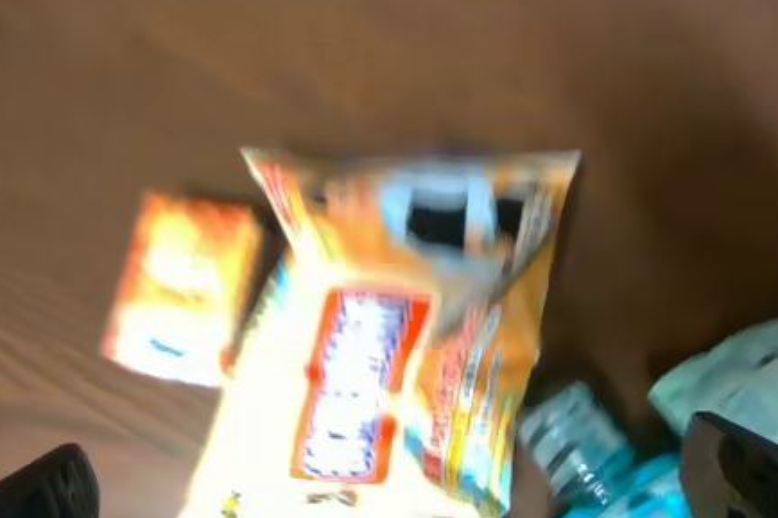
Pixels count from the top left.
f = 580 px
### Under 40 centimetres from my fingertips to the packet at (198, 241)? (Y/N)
Y.

